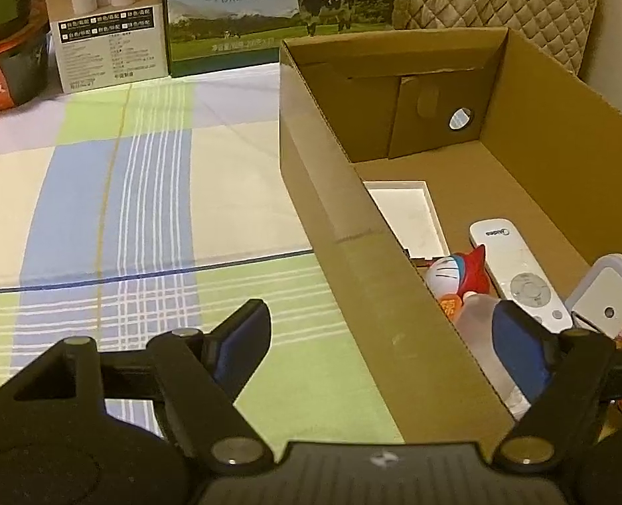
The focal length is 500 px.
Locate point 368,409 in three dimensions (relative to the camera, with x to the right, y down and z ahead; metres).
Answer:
(0.033, 0.097, 0.295)

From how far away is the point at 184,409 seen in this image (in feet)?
0.249

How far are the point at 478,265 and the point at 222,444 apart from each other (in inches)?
10.76

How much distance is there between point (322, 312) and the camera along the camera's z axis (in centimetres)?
34.5

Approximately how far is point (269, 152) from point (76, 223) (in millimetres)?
190

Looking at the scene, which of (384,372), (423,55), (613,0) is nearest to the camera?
(384,372)

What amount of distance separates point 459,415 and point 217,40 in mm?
479

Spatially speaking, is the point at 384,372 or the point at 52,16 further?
the point at 52,16

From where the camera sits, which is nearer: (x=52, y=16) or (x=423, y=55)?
(x=423, y=55)

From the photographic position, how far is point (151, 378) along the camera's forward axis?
0.312 feet

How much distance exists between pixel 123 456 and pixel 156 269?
314mm

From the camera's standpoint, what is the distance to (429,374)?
21.2cm

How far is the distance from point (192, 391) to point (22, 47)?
51.8cm

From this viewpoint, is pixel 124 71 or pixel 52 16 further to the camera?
pixel 124 71

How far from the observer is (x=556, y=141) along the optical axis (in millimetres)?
369

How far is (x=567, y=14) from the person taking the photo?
0.697 meters

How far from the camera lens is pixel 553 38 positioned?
2.379 feet

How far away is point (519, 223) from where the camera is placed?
1.312 feet

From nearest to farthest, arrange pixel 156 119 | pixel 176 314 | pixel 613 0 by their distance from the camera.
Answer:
pixel 176 314
pixel 156 119
pixel 613 0

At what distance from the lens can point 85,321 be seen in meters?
0.329

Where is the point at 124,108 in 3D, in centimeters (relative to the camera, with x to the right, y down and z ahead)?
(-20.6, -14.8, 49.5)

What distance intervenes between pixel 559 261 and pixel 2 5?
59.0 cm

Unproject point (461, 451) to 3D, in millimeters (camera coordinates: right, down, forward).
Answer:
(19, 28, 62)
